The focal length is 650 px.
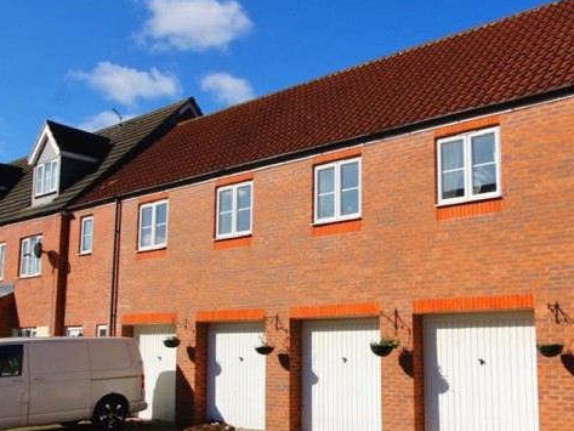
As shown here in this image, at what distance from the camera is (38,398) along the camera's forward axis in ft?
47.8

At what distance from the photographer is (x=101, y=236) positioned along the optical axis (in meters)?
19.6

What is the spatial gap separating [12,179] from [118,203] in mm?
11863

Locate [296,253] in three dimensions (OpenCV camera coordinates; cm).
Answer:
(26, 80, 1369)

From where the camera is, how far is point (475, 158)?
36.5 feet

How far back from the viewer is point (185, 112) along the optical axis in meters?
24.8

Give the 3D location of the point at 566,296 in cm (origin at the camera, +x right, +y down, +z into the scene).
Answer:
(418, 121, 918)

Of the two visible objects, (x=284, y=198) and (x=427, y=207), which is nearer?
(x=427, y=207)

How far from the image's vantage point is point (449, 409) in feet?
35.4

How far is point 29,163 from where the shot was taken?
97.3ft

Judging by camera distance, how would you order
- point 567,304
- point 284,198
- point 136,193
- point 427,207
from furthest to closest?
point 136,193 → point 284,198 → point 427,207 → point 567,304

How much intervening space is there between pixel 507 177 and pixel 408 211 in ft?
6.80

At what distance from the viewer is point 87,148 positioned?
958 inches

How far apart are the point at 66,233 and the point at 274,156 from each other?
909 cm

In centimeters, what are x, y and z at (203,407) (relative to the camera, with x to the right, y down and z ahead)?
(-189, 453, 1560)

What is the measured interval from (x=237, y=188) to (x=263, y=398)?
487 cm

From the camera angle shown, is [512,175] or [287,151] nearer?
[512,175]

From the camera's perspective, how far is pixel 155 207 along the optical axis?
1810cm

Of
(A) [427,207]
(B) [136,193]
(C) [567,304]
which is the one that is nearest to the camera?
(C) [567,304]

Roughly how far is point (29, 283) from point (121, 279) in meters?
5.30

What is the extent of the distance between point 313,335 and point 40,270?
11.6 metres

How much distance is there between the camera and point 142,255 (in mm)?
17856

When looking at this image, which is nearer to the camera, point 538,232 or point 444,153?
point 538,232
